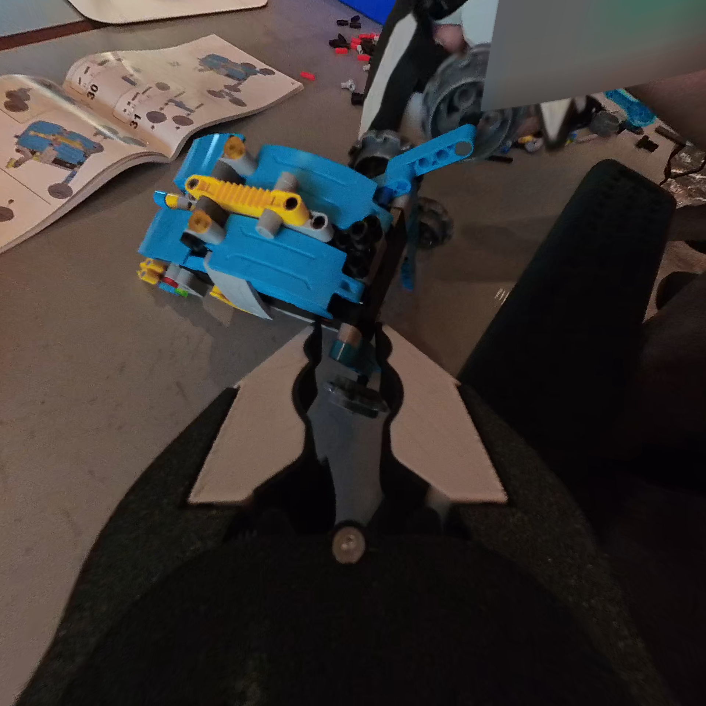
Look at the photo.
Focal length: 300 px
What is the depth value of point (83, 488), in cm? Number only.
15.1
Less than 20 cm between the lens and the grey wheel seen at (455, 103)? (yes/no)
Yes.
What depth does the camera see the grey table seen at (95, 362) at, in cm? Number only.
17.6
How far away from the viewer does the open instruction booklet seen at (114, 114) sit, in cm? Number only.
25.7
Between point (596, 416) and point (497, 253), which is further from where the shot was taken?
point (497, 253)
Compare the depth of point (121, 127) and point (480, 455). Which is farther?
point (121, 127)
Tell me if point (110, 141) is nearer to the camera than 9.2 cm. (yes/no)
No.
i need the depth for point (98, 12)
Report lengths in cm. Number only.
31.6
